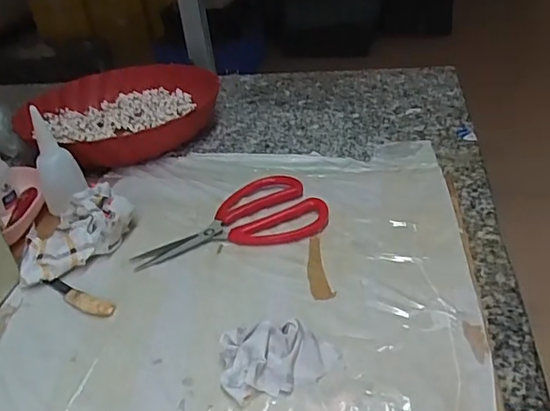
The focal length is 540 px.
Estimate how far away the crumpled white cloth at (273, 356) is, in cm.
32.7
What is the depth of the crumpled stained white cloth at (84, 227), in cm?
45.8
